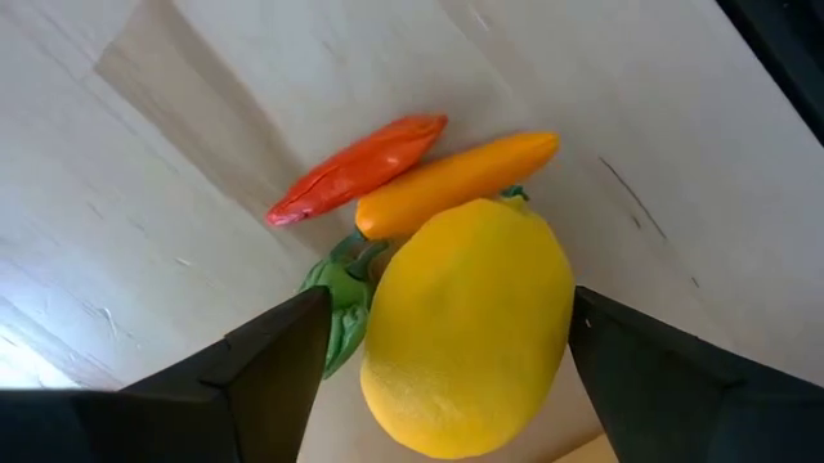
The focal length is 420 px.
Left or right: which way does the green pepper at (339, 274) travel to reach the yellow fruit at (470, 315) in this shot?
Right
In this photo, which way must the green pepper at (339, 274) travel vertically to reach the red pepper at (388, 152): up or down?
Up
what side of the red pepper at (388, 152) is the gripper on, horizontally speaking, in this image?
Right
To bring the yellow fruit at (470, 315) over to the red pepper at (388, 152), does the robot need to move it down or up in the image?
Up
